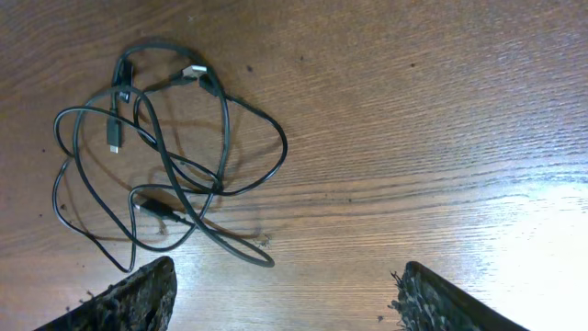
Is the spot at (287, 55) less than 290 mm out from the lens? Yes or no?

Yes

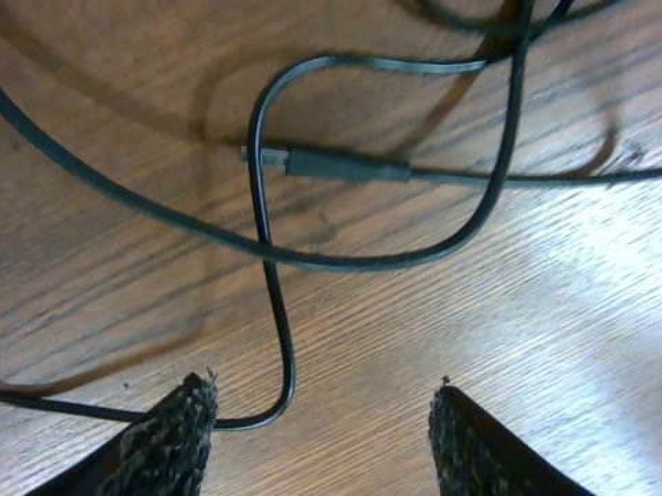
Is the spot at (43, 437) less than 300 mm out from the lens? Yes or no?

Yes

